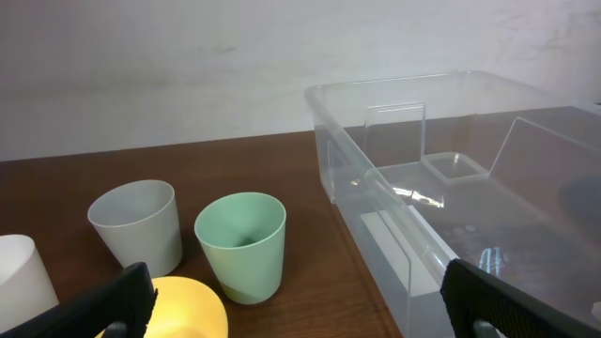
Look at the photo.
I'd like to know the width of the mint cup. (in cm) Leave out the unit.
6.6
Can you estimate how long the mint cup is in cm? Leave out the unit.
10.2
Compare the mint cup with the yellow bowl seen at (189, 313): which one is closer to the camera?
yellow bowl
